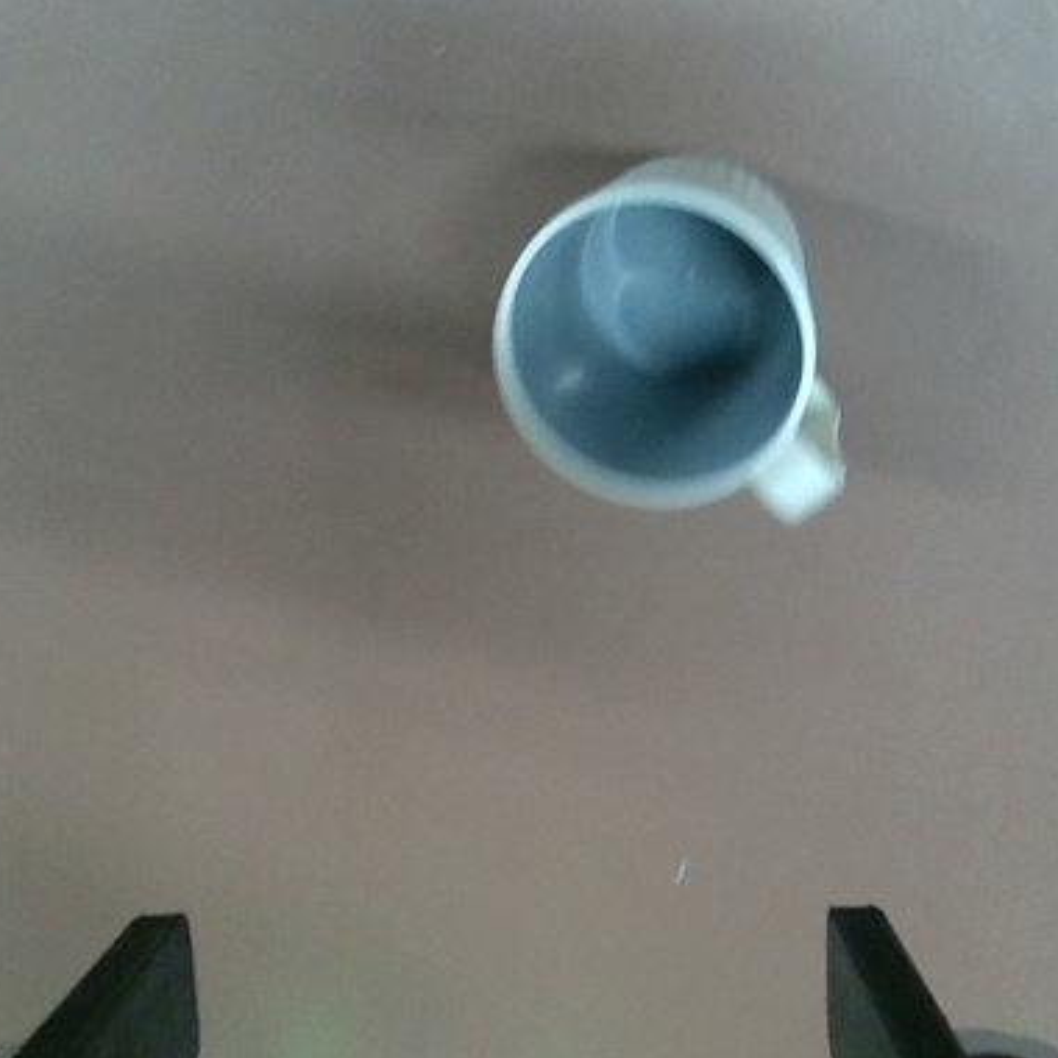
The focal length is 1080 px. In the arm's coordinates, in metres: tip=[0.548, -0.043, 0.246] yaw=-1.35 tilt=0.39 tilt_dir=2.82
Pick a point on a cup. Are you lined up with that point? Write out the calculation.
Cup: at (661, 338)
Spot straight below the gripper: (686, 414)
Error right in the picture ≈ -0.008 m
Error up in the picture ≈ 0.028 m
Picture right, in the arm's axes = (cos(yaw), sin(yaw)) = (cos(-1.35), sin(-1.35)) = (0.219, -0.976)
Picture up, in the arm's axes = (-sin(yaw), cos(yaw)) = (0.976, 0.219)
Move = error right × picture right + error up × picture up = -0.008 × (0.219, -0.976) + 0.028 × (0.976, 0.219) = (0.026, 0.014) m
Goal = tip + move = (0.548, -0.043) + (0.026, 0.014) = (0.574, -0.029) m
Length of the move = √(0.026² + 0.014²) = 0.030 m
Lined up (within 0.02 m)? 0.030 ≥ 0.02, so no
